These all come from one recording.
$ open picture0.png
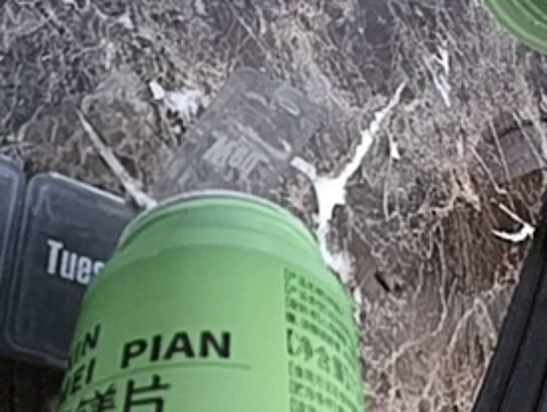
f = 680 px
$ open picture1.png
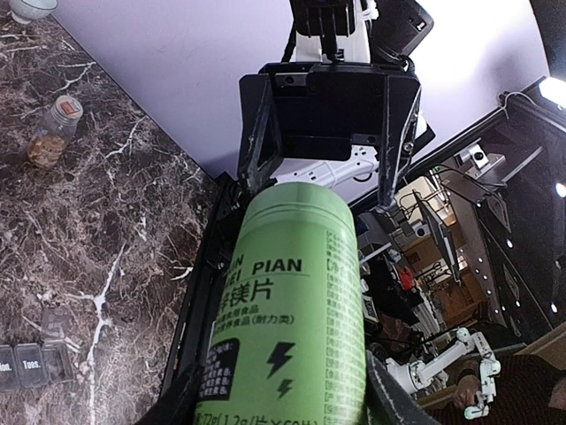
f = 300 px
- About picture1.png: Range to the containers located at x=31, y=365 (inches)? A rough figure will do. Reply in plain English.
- Depth: 7 inches.
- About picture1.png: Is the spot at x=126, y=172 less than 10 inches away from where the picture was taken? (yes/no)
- no
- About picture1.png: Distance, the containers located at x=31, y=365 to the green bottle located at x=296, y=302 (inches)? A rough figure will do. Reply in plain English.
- Straight line: 11 inches.
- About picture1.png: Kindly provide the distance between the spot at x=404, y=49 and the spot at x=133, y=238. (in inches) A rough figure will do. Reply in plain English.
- 16 inches
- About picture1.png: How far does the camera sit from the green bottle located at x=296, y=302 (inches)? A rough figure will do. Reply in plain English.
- It's about 3 inches away.
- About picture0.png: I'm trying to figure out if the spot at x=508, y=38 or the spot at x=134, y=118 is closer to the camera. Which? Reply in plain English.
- Looks like the spot at x=134, y=118.
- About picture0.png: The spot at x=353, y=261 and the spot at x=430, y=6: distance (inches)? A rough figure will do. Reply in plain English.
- Somewhere around 8 inches.
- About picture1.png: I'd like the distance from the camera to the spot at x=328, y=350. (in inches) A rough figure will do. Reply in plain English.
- Looks like 3 inches.
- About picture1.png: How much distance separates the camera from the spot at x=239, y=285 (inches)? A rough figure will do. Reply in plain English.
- Looks like 4 inches.
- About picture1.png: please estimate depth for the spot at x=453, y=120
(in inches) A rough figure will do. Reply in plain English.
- 26 inches or so.
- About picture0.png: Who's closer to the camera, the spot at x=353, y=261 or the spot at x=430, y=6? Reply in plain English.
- The nearer one is the spot at x=353, y=261.
